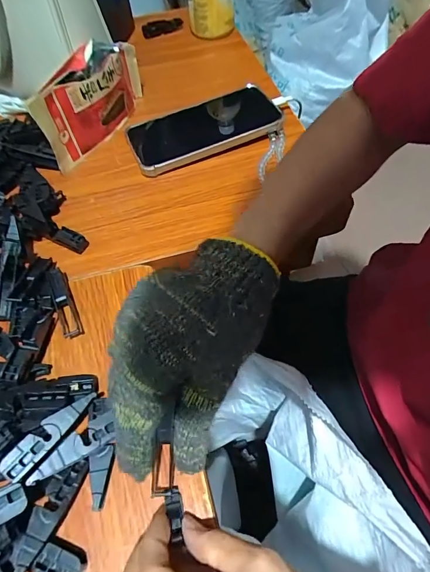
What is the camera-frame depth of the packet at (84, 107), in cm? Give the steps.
Edges: (135, 51), (47, 140)
Actual size parallel to the image plane ≈ 14.3 cm
Size in the image = √((135 - 47)² + (140 - 51)²) = 125 px
Focal length ≈ 370 px
Depth = focal length · actual size / size in the image = 370 · 14.3 / 125 = 42.3 cm
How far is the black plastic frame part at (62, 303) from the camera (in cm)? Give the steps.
Edges: (52, 267), (75, 337)
Actual size parallel to the image plane ≈ 6.2 cm
Size in the image = √((75 - 52)² + (337 - 267)²) = 74 px
Depth = focal length · actual size / size in the image = 370 · 6.2 / 74 = 31.0 cm
